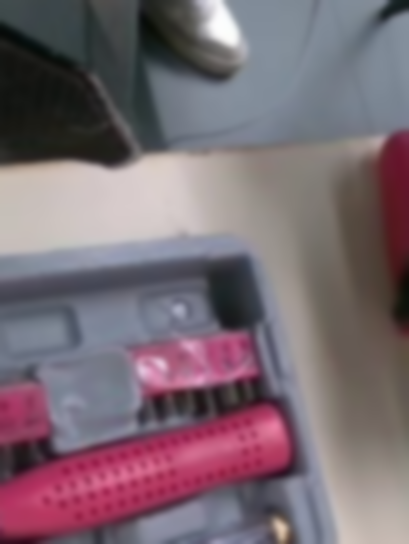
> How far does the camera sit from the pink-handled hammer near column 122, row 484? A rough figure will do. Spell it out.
nine inches
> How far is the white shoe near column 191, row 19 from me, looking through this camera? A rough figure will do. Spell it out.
forty-eight inches
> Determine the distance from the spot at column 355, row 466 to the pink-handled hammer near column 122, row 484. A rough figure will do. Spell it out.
four inches
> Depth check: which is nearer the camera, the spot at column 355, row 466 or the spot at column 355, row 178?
the spot at column 355, row 466
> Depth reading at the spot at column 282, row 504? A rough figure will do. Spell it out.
ten inches
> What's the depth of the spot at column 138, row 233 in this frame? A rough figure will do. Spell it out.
eleven inches
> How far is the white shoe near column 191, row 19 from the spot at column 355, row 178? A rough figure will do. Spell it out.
thirty-seven inches
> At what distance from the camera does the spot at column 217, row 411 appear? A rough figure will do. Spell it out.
ten inches
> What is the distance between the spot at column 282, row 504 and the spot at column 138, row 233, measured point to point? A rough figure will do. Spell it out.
four inches
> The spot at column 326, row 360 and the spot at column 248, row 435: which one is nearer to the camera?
the spot at column 248, row 435
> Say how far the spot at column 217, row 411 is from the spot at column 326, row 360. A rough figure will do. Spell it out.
two inches
